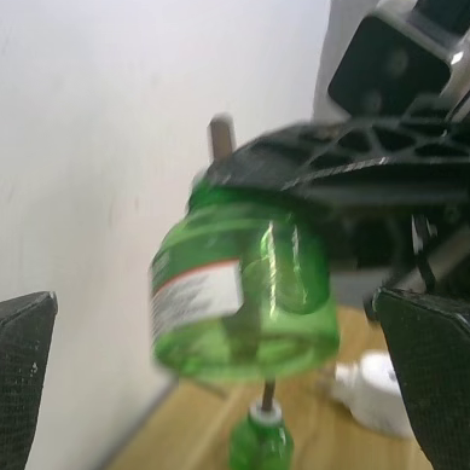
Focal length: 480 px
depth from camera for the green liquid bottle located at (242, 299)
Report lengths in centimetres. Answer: 10.3 centimetres
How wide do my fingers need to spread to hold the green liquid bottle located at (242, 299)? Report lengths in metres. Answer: 0.041 metres
